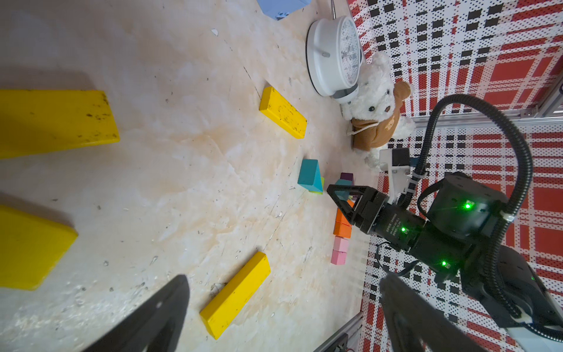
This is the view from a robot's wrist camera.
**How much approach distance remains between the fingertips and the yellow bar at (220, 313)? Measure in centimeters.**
5.9 centimeters

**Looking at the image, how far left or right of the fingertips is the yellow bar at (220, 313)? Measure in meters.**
0.066 meters to the left

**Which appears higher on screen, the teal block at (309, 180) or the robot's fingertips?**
the teal block at (309, 180)

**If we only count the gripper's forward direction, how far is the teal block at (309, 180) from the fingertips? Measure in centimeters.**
21.7 centimeters

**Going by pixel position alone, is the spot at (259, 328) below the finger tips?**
yes

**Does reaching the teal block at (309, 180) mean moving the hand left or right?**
right

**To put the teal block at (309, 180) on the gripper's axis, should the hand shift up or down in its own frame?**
down

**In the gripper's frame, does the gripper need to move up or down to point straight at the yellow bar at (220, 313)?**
down

